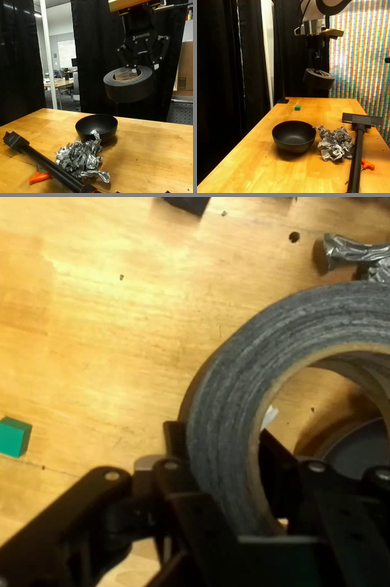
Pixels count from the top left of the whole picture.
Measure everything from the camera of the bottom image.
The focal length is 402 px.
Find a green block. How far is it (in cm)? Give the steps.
Location: (10, 437)
Edge pixels: (6, 455), (16, 419)
Apparent size = √((16 − 6)² + (455 − 419)²) = 37 px
Real size ≈ 4.0 cm
Depth = focal length × real size / apparent size = 402 × 4.0 / 37 = 43.5 cm
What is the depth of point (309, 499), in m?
0.104
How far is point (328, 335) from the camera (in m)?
0.139
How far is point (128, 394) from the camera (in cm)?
42.7
